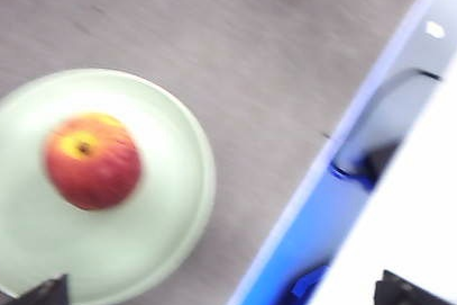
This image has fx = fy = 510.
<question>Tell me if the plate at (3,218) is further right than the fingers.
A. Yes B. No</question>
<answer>B</answer>
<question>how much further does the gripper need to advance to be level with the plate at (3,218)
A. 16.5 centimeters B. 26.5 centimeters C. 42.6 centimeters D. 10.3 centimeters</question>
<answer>B</answer>
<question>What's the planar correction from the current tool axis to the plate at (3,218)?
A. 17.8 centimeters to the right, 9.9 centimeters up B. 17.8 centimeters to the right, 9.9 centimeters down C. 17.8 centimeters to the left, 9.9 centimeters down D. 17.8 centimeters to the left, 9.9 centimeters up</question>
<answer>C</answer>
